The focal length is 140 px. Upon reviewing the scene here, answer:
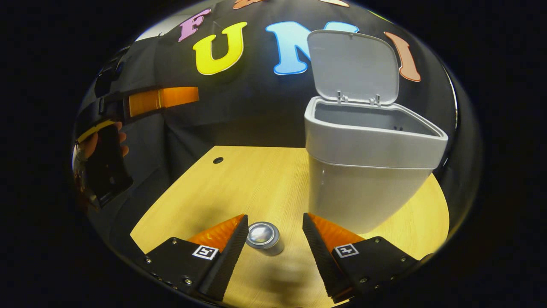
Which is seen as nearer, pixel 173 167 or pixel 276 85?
pixel 276 85

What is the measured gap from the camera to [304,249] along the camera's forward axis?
228 millimetres

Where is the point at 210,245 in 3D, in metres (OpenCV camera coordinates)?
(-0.048, 0.074, 0.074)

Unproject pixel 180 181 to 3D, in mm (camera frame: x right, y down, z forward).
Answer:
(-413, 117, 493)

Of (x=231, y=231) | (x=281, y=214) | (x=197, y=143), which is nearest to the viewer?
(x=231, y=231)

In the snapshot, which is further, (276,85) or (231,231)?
(276,85)

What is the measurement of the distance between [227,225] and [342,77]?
1.062 feet

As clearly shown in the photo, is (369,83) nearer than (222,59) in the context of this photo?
Yes

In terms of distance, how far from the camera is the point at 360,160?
0.120m

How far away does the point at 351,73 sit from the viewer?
0.189 metres

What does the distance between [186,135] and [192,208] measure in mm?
501

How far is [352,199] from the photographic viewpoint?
6.37 inches

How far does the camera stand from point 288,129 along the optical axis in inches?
21.32

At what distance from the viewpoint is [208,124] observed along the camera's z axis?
0.625 m

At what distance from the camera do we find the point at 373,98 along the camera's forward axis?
207mm

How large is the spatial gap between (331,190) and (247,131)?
1.694 feet

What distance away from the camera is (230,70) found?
1.386 feet

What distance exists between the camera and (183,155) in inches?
28.37

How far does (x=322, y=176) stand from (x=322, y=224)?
67 millimetres

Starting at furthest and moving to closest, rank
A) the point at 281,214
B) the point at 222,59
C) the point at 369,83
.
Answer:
the point at 222,59 → the point at 281,214 → the point at 369,83

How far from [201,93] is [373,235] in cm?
85.6

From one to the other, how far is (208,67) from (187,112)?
0.298 metres

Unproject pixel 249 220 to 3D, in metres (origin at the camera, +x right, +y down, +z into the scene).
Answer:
(-0.065, 0.185, 0.320)
